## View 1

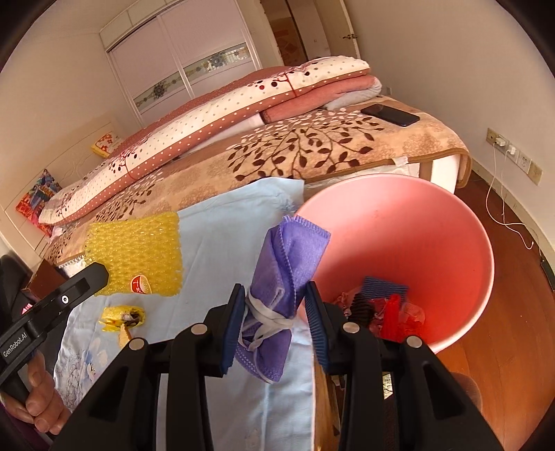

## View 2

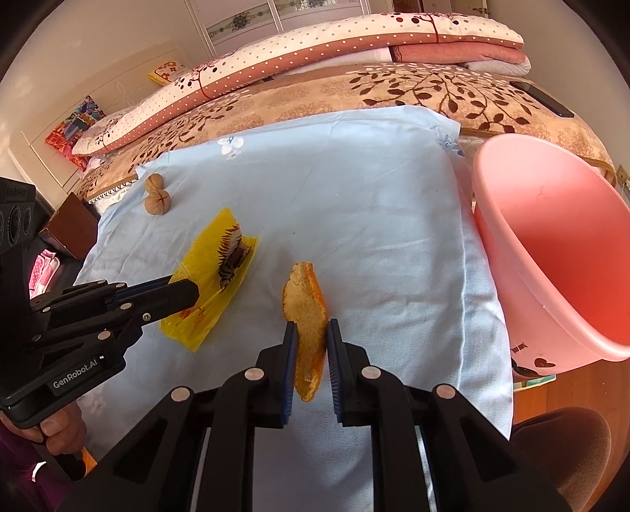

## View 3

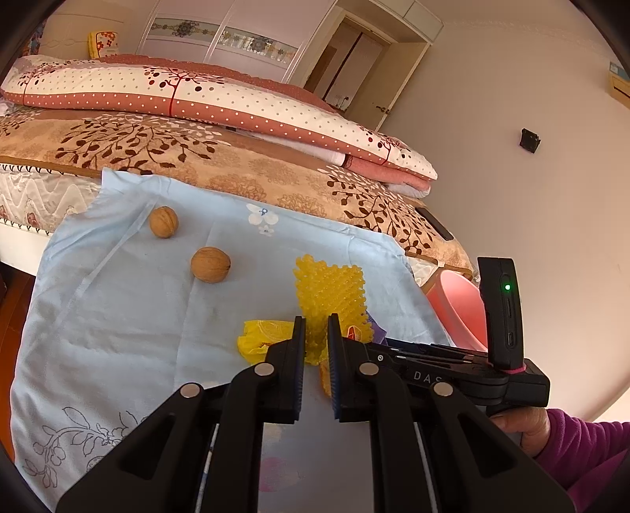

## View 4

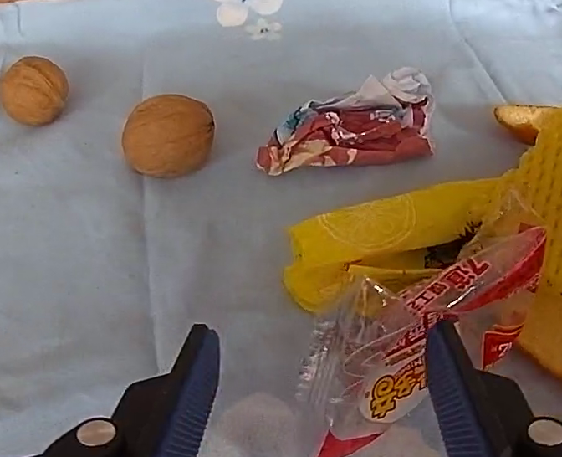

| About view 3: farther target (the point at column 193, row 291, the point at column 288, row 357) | The point at column 193, row 291 |
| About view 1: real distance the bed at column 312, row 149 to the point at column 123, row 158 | 682mm |
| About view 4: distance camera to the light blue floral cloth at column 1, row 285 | 173mm |
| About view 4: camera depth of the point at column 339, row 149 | 217mm |
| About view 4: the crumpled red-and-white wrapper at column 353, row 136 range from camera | 216mm |
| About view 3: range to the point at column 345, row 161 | 670mm |
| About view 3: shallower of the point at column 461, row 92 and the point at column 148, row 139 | The point at column 148, row 139 |
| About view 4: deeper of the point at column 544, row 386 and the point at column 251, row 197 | The point at column 251, row 197 |
